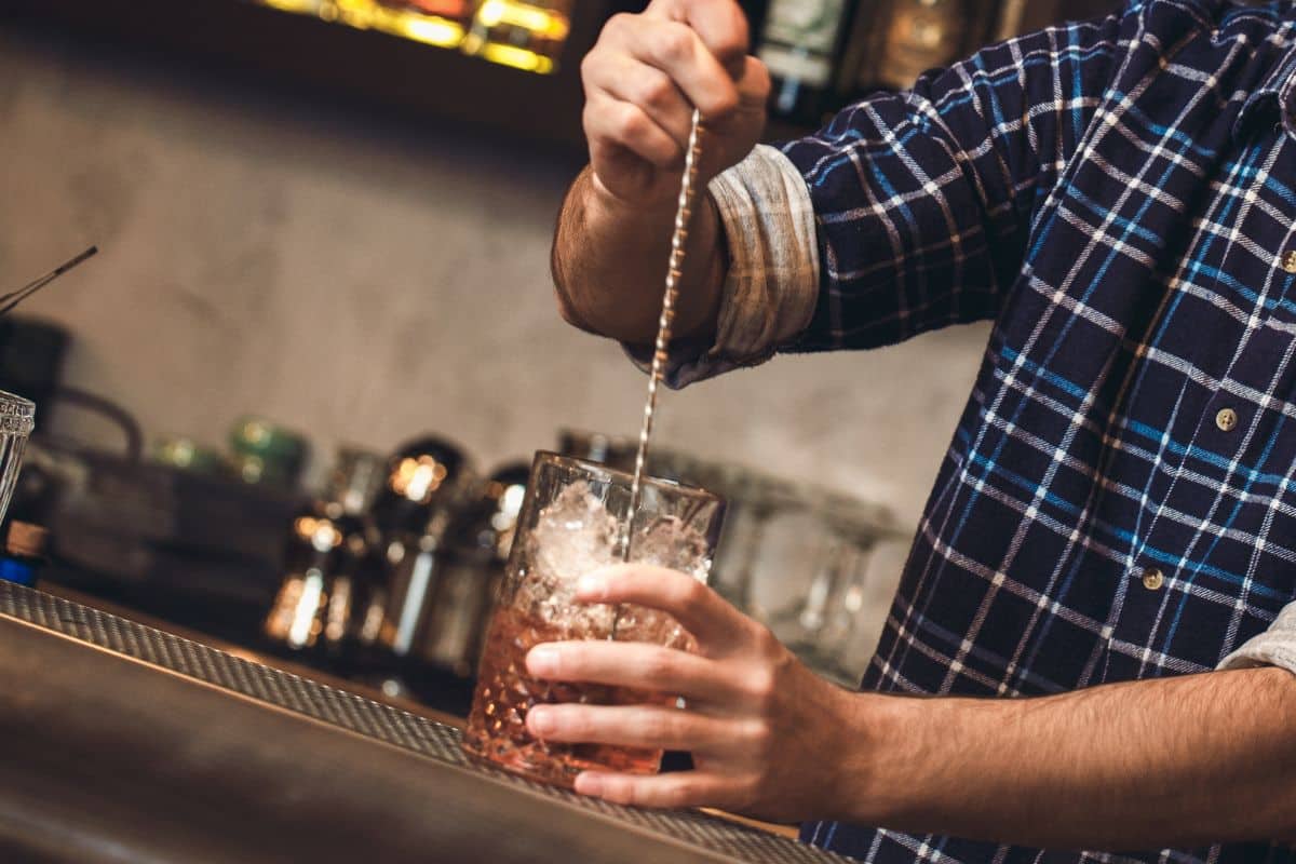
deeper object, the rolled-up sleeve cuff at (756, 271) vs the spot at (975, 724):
rolled-up sleeve cuff at (756, 271)
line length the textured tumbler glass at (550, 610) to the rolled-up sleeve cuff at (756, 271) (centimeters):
38.5
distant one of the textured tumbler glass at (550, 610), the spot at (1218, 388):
spot at (1218, 388)
